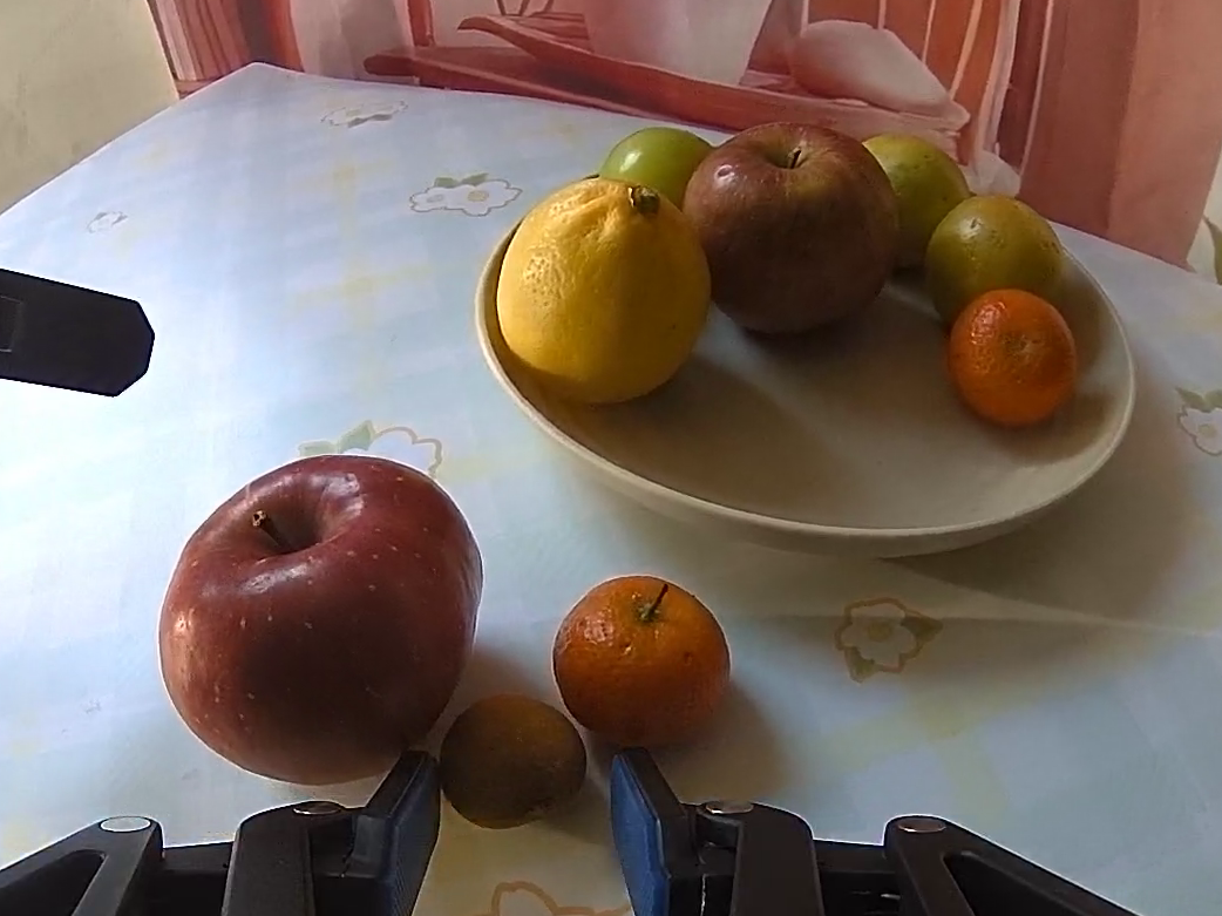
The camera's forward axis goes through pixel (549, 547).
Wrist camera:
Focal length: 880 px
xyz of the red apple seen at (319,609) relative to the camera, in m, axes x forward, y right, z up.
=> (0.143, -0.034, -0.008)
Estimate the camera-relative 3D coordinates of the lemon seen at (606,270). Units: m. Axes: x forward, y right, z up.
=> (0.197, 0.020, 0.069)
